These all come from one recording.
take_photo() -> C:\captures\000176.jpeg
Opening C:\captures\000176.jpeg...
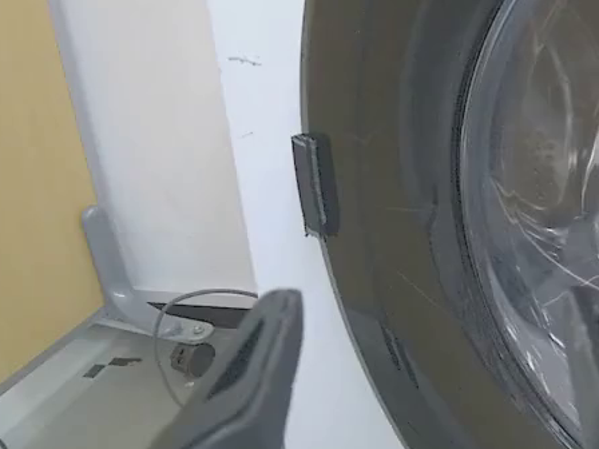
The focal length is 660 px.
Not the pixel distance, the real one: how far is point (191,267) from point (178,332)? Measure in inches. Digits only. 4.4
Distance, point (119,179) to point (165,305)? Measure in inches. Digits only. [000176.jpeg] 8.8
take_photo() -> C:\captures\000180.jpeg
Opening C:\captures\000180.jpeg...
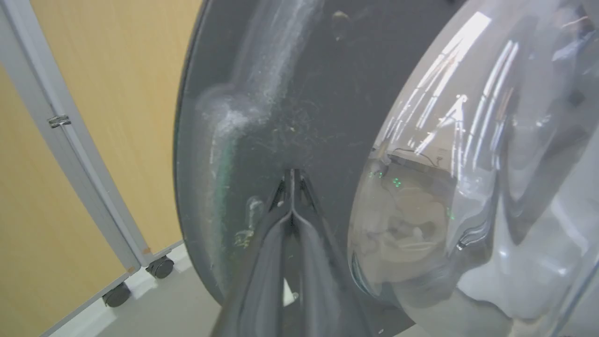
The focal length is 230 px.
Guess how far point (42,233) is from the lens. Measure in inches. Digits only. 16.7
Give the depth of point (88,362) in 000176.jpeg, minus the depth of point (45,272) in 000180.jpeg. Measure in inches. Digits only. 28.3
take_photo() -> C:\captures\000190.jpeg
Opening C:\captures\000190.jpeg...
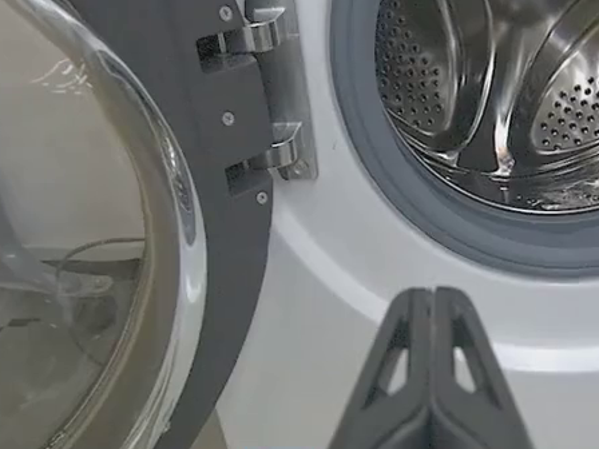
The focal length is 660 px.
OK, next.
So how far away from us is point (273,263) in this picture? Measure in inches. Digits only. 19.7
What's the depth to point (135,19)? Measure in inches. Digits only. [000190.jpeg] 13.4
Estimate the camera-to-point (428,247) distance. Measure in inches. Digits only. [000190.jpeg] 19.3
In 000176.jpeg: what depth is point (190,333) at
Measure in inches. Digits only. 43.9
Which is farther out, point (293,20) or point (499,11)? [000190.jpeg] point (499,11)
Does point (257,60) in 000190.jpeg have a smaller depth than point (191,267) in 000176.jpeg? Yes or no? Yes.
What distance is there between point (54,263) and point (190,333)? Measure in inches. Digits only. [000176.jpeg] 8.9
